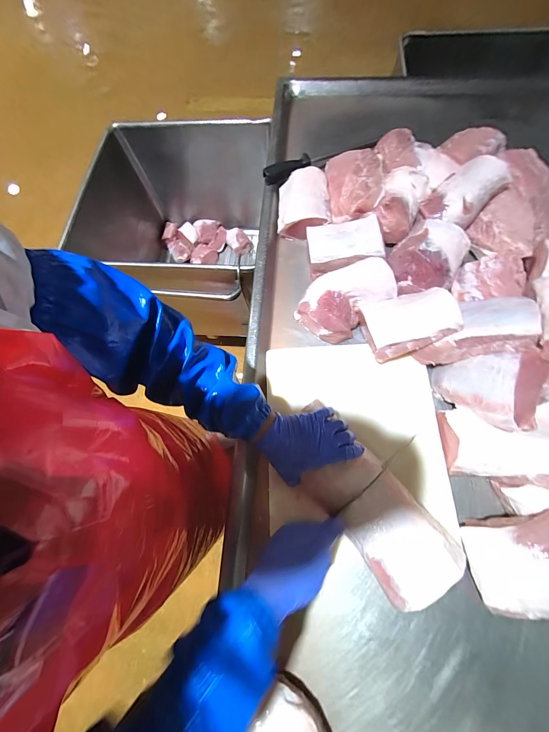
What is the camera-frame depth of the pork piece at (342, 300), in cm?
58.0
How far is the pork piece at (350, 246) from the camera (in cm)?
58.7
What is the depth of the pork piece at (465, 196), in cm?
55.4
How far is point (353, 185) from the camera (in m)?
0.599
